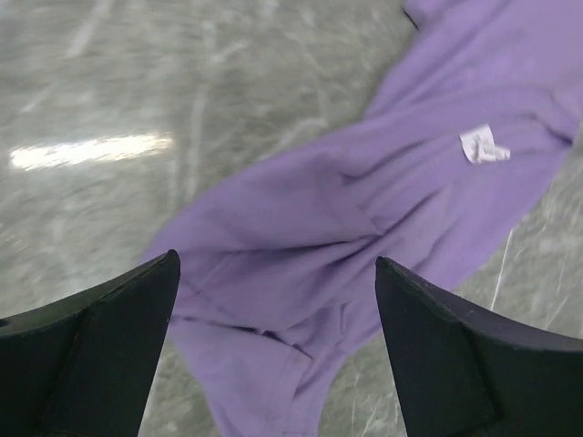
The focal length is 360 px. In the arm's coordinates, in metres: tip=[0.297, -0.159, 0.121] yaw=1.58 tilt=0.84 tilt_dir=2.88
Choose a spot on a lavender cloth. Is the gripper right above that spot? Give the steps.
Lavender cloth: at (280, 245)
Where the gripper would land: (244, 237)
Offset right in the image ≈ 0.023 m
Offset up in the image ≈ -0.005 m
Image right, in the arm's axes = (cos(yaw), sin(yaw)) = (cos(1.58), sin(1.58)) = (-0.009, 1.000)
Image up, in the arm's axes = (-sin(yaw), cos(yaw)) = (-1.000, -0.009)
Move = offset right * image right + offset up * image up = 0.023 * (-0.009, 1.000) + (-0.005) * (-1.000, -0.009) = (0.005, 0.023) m
Target = tip + move = (0.297, -0.159) + (0.005, 0.023) = (0.302, -0.136) m
Distance to move = sqrt(0.005^2 + 0.023^2) = 0.024 m
Lined up (within 0.02 m)? 0.024 >= 0.02, so no
